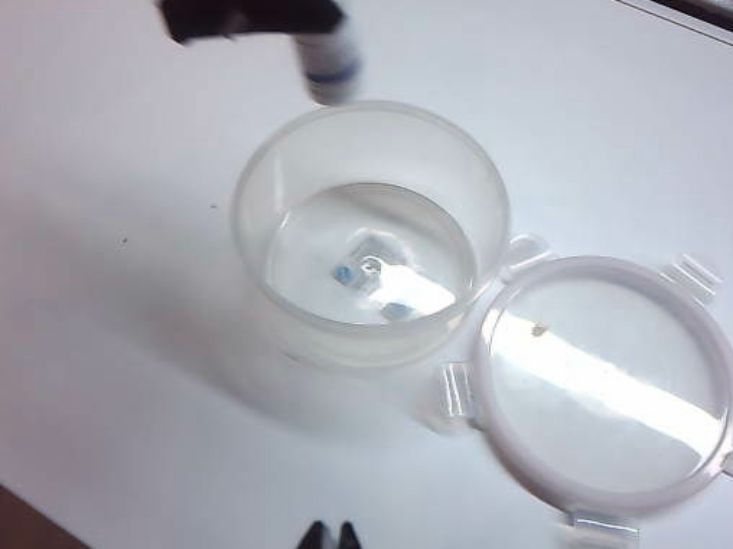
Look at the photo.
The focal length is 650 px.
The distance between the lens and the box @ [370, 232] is 44.3 cm.
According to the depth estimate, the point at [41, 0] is 55.0 cm from the camera.
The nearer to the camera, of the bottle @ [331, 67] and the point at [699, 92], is the bottle @ [331, 67].
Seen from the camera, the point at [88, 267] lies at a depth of 43.2 cm.
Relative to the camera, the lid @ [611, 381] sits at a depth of 39.0 cm.
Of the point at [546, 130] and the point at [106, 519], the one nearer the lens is the point at [106, 519].
